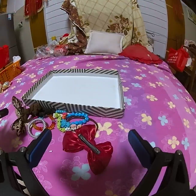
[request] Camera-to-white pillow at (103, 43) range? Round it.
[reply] Estimated at 88 cm.
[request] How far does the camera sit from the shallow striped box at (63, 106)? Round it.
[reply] It's about 22 cm away.
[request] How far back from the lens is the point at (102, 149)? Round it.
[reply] Depth: 15 cm.
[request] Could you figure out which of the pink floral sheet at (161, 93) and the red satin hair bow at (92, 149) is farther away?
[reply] The pink floral sheet is more distant.
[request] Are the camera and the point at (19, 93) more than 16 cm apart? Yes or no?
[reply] Yes
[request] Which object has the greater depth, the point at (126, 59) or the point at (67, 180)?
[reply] The point at (126, 59).
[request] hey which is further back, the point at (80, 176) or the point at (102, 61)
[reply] The point at (102, 61), by depth.
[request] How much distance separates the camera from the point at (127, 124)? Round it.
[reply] The point at (127, 124) sits about 21 cm away.
